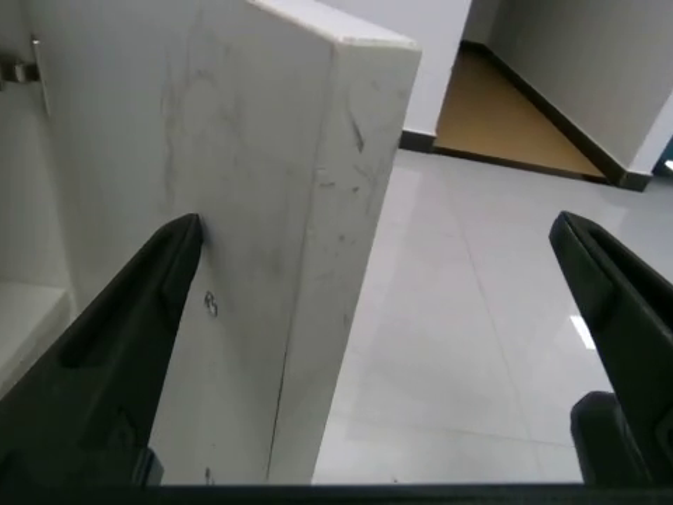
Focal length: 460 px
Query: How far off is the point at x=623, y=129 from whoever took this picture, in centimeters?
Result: I'd say 184.6 cm.
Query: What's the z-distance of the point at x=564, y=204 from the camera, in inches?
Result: 68.8 in, roughly.
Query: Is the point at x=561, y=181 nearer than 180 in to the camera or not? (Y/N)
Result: Y
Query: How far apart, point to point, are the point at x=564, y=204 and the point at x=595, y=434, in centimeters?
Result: It comes to 152.9 cm.
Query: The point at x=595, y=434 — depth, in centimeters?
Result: Depth: 40.7 cm.
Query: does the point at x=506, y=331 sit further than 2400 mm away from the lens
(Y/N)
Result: N
